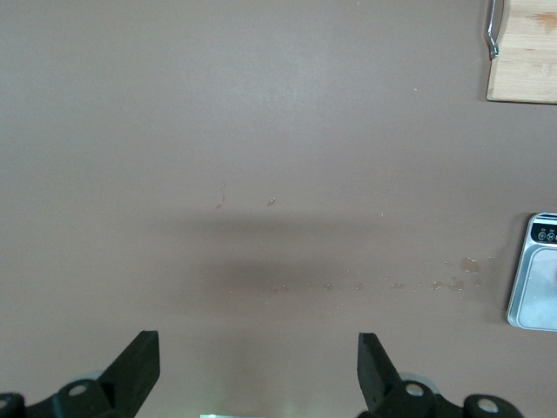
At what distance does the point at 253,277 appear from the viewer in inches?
22.80

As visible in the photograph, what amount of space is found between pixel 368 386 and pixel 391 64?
0.493m

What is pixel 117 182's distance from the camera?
1.789 feet

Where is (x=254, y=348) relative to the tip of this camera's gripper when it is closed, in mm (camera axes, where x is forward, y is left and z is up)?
(443, 38, -183)

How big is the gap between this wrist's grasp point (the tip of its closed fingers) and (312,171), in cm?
40.4

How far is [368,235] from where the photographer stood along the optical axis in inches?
22.22

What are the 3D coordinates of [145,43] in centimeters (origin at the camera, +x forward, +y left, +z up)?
(50.2, 20.3, 25.3)

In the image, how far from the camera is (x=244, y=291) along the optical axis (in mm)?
585

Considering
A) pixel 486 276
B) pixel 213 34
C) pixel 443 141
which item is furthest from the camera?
pixel 486 276

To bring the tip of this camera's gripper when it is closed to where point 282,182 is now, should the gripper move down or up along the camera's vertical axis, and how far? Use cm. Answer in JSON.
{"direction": "up", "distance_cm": 11.1}

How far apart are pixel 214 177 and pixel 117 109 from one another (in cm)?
18.2

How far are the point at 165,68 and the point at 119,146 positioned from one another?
143 millimetres

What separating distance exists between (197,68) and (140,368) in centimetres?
47.7

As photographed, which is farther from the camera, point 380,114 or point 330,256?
point 330,256

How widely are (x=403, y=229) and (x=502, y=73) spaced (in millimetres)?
278

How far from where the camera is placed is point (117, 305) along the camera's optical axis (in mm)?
590

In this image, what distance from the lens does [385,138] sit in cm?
53.2

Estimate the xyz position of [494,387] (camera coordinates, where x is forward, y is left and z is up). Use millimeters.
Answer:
(623, -398, -326)

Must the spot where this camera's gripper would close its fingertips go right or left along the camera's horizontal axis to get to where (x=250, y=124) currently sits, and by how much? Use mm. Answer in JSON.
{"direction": "left", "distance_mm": 38}

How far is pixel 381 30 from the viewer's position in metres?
0.499

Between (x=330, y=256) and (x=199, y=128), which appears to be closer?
(x=199, y=128)

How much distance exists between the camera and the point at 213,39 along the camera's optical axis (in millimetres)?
501

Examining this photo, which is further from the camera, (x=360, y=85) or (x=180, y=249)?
(x=180, y=249)

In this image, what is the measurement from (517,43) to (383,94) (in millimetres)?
206

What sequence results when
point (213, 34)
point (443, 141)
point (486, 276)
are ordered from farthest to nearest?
point (486, 276), point (443, 141), point (213, 34)

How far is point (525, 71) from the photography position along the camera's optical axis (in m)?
0.505

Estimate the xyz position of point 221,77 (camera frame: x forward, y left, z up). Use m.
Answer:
(0.512, 0.091, 0.207)
